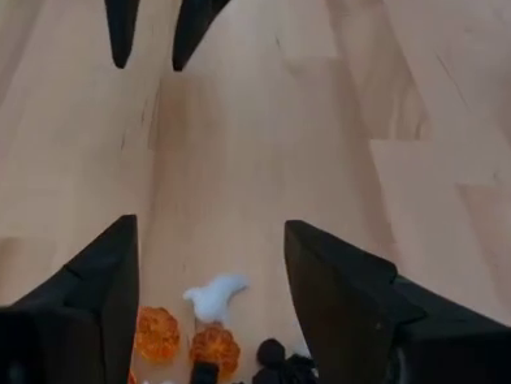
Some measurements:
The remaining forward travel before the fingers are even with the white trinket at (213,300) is 7.2cm.
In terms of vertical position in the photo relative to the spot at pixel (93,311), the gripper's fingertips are further up.
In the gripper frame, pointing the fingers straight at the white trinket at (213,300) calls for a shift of 0.2cm to the left and 7.3cm down.
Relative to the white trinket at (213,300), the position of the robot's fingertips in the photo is higher.
